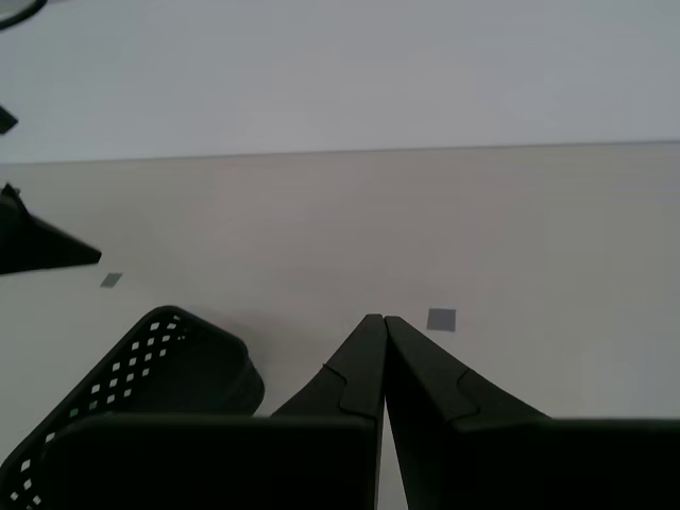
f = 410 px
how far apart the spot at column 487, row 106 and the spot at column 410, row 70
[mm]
Roughly 104 millimeters.
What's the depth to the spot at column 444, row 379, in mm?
69 millimeters.
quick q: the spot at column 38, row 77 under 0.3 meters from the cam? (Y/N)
N
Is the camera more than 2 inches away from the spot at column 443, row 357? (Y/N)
Y
